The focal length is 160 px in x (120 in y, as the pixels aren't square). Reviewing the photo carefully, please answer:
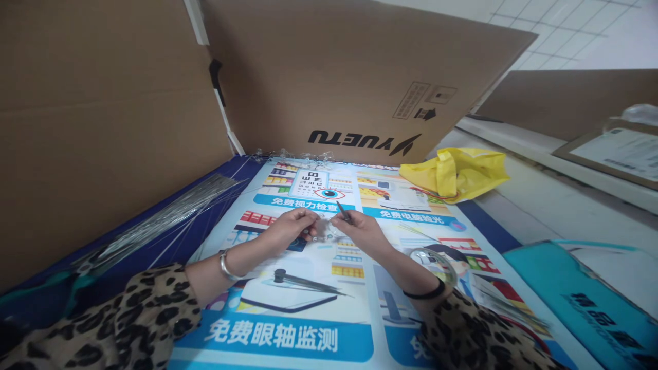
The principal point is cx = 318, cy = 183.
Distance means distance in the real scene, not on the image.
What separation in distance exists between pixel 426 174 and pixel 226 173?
23.72 inches

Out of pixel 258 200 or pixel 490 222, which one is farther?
pixel 490 222

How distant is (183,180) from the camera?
1.256ft

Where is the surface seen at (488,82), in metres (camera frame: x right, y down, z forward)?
(0.416, -0.330, 0.398)

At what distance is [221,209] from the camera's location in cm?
35.7

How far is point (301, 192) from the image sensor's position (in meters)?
0.437

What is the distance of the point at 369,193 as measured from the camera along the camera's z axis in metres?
0.469

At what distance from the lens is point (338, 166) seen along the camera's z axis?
0.575 metres

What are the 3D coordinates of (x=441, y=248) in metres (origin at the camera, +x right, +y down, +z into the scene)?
(0.258, 0.183, 0.342)

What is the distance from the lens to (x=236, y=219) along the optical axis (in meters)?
0.339

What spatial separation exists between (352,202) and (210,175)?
1.310ft

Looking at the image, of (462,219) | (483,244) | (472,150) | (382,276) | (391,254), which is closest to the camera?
(391,254)

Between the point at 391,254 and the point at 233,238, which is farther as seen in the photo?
the point at 233,238

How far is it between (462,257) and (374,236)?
0.232 m

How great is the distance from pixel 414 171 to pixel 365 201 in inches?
9.72

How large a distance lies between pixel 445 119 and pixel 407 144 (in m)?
0.125

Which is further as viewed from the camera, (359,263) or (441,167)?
(441,167)

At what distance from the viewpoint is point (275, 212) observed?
1.202 feet

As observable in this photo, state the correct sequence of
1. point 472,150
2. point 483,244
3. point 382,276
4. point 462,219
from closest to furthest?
point 382,276, point 483,244, point 462,219, point 472,150

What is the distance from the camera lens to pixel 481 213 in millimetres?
469

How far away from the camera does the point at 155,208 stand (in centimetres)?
33.0

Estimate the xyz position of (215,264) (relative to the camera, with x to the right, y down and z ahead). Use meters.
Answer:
(-0.134, 0.141, 0.211)

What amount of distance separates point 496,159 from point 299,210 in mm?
554
